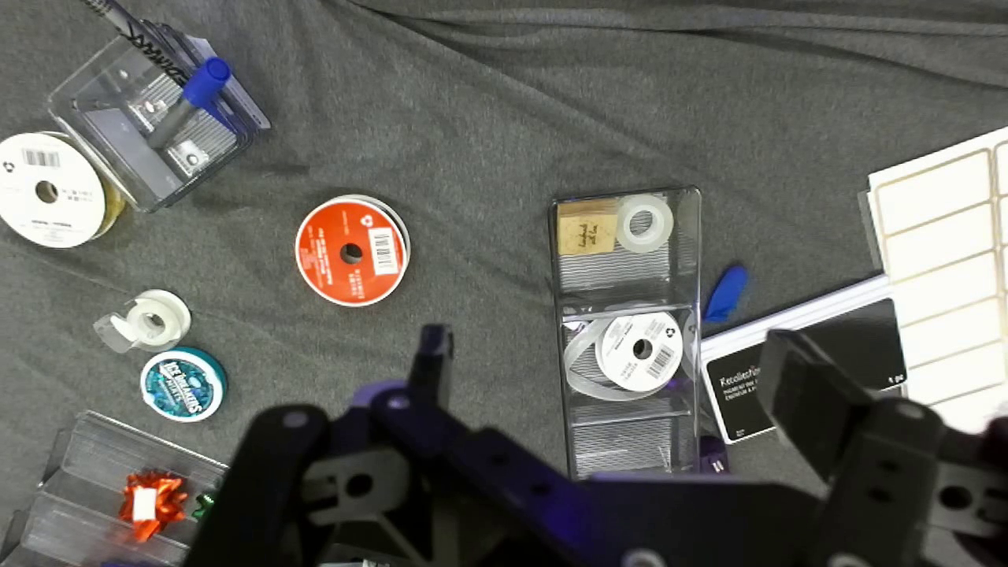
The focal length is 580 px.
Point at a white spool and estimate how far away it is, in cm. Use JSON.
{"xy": [642, 242], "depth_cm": 53.7}
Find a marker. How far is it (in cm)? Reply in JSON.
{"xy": [145, 40], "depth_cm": 38.5}
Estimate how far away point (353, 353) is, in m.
0.578
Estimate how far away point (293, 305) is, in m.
0.558
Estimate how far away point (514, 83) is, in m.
0.488
